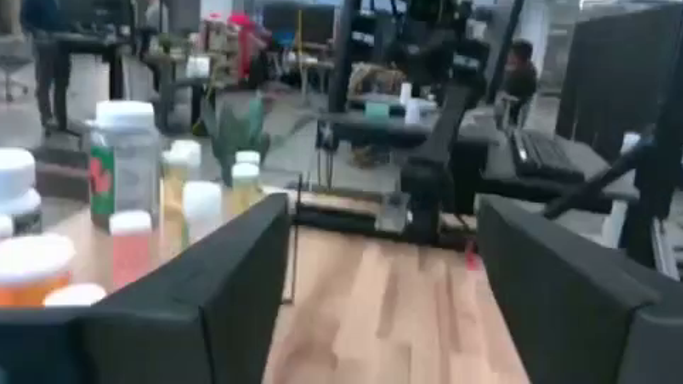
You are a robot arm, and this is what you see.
How far must the fingertips go to be at the white cap at 26,258?
A) 27 centimetres B) 40 centimetres
A
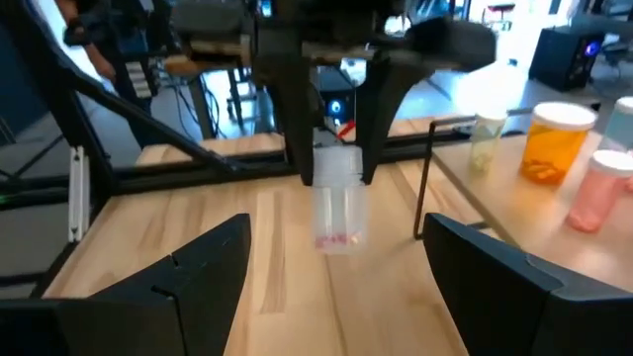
How far must the fingertips go to be at the white cap at 568,117?
A) 8 centimetres B) 27 centimetres C) 18 centimetres D) 12 centimetres
B
